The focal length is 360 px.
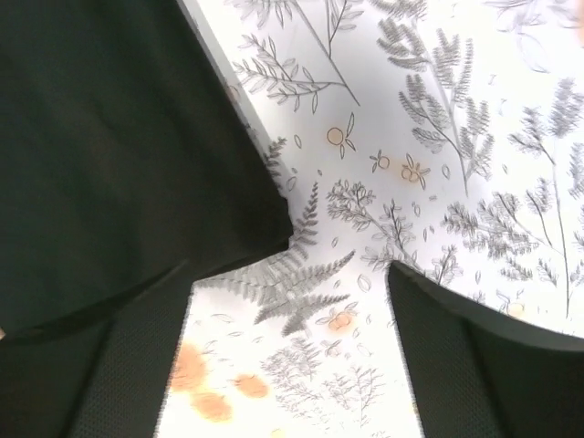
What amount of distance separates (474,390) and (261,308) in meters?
0.15

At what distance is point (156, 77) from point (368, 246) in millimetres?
139

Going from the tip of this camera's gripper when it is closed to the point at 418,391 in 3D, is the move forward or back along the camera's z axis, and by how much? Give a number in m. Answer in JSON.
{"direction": "back", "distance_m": 0.034}

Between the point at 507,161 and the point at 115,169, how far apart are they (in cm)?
20.0

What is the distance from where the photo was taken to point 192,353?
0.791 ft

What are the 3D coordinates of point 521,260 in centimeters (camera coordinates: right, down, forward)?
(11.9, 1.9, 18.4)

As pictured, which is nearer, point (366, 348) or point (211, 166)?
point (211, 166)

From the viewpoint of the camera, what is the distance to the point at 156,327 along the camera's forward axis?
0.11 metres

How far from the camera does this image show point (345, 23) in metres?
0.16

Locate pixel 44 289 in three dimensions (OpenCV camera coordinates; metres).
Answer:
(-0.154, 0.041, 0.220)

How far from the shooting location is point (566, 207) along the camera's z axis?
17.2 cm

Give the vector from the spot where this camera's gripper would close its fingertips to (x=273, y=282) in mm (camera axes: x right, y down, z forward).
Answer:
(-10, 16, 63)

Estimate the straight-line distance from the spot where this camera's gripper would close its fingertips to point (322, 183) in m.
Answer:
0.06

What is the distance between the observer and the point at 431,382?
0.344ft

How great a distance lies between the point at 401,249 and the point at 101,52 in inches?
7.21

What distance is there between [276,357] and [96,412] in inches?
6.37

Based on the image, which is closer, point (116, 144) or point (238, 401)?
point (116, 144)

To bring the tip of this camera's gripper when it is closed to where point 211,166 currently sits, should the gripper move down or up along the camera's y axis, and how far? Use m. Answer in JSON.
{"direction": "up", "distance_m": 0.048}

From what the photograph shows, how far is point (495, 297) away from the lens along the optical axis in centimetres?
19.3

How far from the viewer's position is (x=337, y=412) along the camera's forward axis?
0.24 metres

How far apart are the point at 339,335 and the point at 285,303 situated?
0.04 metres

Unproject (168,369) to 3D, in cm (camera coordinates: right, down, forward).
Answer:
(-4.3, 5.0, 12.2)

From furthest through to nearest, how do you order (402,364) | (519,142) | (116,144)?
(402,364) → (116,144) → (519,142)

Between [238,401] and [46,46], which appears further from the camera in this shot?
[238,401]

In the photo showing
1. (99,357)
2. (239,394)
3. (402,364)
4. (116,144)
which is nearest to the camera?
(99,357)

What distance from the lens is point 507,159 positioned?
169 millimetres

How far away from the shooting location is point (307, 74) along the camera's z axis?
0.562 ft
